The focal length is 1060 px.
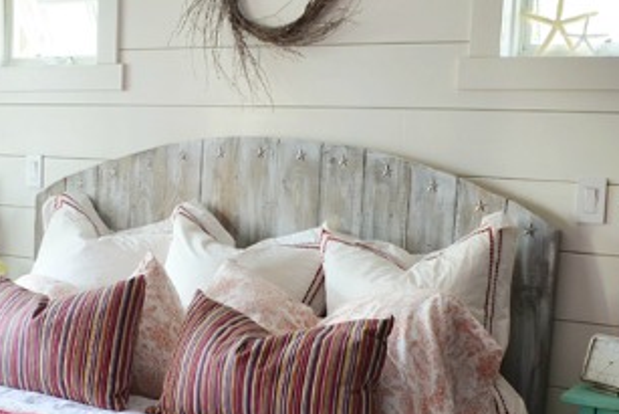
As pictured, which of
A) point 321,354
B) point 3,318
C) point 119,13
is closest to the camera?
point 321,354

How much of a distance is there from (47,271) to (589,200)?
64.0 inches

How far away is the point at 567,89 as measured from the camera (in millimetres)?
2908

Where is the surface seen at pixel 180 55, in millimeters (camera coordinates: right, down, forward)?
(-421, -492, 3487)

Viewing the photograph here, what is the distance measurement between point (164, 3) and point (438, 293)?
59.5 inches

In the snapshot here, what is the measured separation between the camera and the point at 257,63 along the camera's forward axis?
3341mm

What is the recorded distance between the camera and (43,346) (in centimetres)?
268

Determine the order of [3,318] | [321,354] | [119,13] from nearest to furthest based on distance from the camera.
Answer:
[321,354]
[3,318]
[119,13]

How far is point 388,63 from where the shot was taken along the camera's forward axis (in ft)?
10.3

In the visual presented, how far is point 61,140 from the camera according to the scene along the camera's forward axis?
147 inches

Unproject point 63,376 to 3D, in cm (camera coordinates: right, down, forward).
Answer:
(-63, 43, 265)

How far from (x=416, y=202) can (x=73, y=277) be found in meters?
1.05

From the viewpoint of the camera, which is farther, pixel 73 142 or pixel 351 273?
pixel 73 142

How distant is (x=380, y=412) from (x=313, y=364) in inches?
8.7

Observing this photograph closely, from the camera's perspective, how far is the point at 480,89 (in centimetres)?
301

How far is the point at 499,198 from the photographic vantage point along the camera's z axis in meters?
2.94

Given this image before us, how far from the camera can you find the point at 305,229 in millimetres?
3178

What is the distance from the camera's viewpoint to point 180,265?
10.1 ft

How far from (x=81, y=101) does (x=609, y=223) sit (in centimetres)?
181

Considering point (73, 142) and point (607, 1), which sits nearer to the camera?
point (607, 1)

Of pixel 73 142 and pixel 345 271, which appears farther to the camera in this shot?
pixel 73 142

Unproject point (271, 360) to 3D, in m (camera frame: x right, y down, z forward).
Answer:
(-0.09, 0.35, 2.41)

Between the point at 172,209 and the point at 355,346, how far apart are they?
49.3 inches
